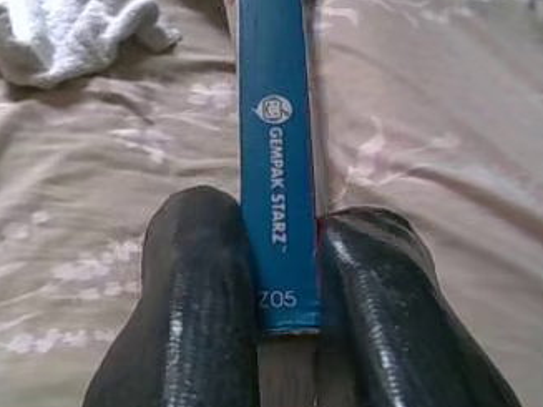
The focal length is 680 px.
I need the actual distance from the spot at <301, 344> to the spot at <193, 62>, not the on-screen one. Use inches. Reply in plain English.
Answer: The distance separating the spot at <301, 344> and the spot at <193, 62> is roughly 22.8 in.
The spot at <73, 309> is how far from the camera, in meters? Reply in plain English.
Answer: The spot at <73, 309> lies at roughly 0.432 m from the camera.
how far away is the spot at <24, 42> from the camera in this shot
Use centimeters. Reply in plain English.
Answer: Along the camera's viewing axis, the spot at <24, 42> is 53.7 cm out.
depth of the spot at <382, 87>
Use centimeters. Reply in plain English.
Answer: In camera coordinates, the spot at <382, 87> has a depth of 54.0 cm.
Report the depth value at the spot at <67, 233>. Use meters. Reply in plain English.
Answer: Relative to the camera, the spot at <67, 233> sits at a depth of 0.469 m.
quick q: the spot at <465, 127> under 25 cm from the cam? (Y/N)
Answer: N
